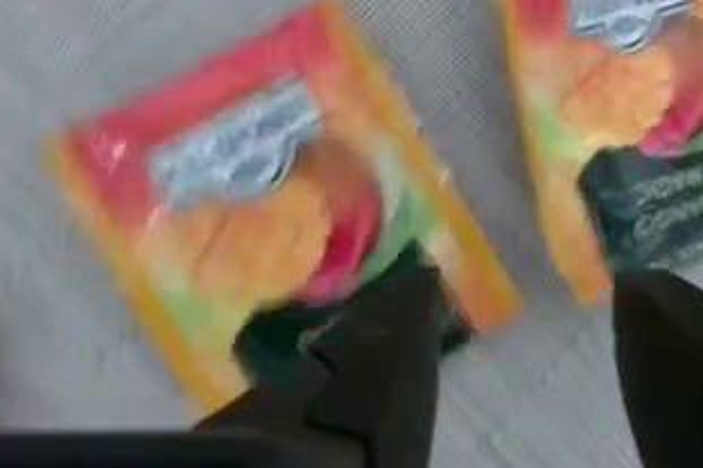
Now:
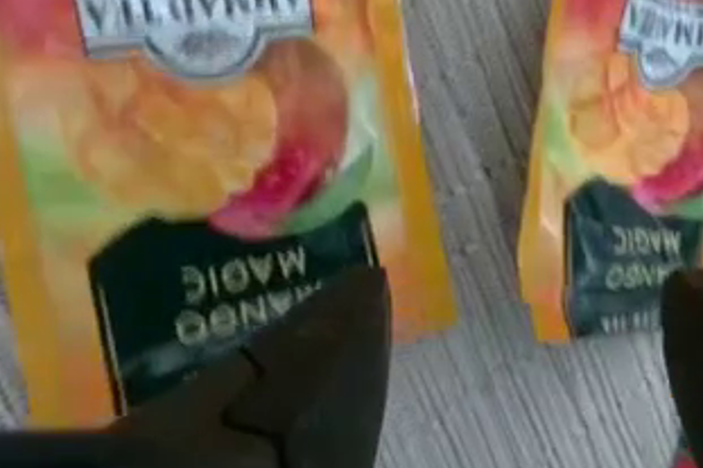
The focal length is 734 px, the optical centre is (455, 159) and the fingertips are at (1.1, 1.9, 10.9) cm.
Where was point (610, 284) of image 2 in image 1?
[643, 233]
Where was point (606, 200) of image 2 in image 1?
[620, 163]
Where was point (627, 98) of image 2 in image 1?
[606, 71]
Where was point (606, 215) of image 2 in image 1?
[623, 177]
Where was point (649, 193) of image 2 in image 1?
[659, 141]
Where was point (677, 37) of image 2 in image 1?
[637, 0]
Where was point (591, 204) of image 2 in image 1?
[606, 171]
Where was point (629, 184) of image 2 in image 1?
[636, 141]
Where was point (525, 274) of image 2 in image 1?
[559, 255]
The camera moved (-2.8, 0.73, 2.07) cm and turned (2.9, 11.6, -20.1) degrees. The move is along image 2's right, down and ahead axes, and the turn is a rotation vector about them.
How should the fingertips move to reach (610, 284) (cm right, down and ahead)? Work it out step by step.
Match in image 1: (643, 233)
Lens distortion: small
With the camera's turn undone = (643, 233) rotated by (-2.9, -11.6, 20.1) degrees = (452, 301)
Shift in x = 452 − 610 = -158 px
Pixels from centre = 452 − 455 = -3 px
Depth = (focal length × move right − pixels from centre × move ahead) ÷ shift = (734 × (-2.8) − (-3) × 2.07) ÷ (-158) = (-2055.2 − (-6.21)) ÷ (-158) = -2048.99 ÷ (-158) = 13.0 cm
Right of the camera = (x − centre x) × depth ÷ focal length = (610 − 455) × 13.0 ÷ 734 = 2.7 cm
Down from the camera = (y − centre y) × depth ÷ focal length = (284 − 159) × 13.0 ÷ 734 = 2.2 cm
Offset = (right, down, depth) − fingertips = (2.7, 2.2, 13.0) − (1.1, 1.9, 10.9) = (1.6, 0.3, 2.1) cm
Would closing now pinch that exact spot? no
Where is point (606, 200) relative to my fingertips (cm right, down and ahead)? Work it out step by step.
Match in image 1: (620, 163)
Lens distortion: small
With the camera's turn undone = (620, 163) rotated by (-2.9, -11.6, 20.1) degrees = (454, 229)
Shift in x = 454 − 606 = -152 px
Pixels from centre = 454 − 455 = -1 px
Depth = (focal length × move right − pixels from centre × move ahead) ÷ shift = (734 × (-2.8) − (-1) × 2.07) ÷ (-152) = (-2055.2 − (-2.07)) ÷ (-152) = -2053.13 ÷ (-152) = 13.5 cm
Right of the camera = (x − centre x) × depth ÷ focal length = (606 − 455) × 13.5 ÷ 734 = 2.8 cm
Down from the camera = (y − centre y) × depth ÷ focal length = (200 − 159) × 13.5 ÷ 734 = 0.8 cm
Offset = (right, down, depth) − fingertips = (2.8, 0.8, 13.5) − (1.1, 1.9, 10.9) = (1.7, -1.1, 2.6) cm
Would closing now pinch that exact spot? no
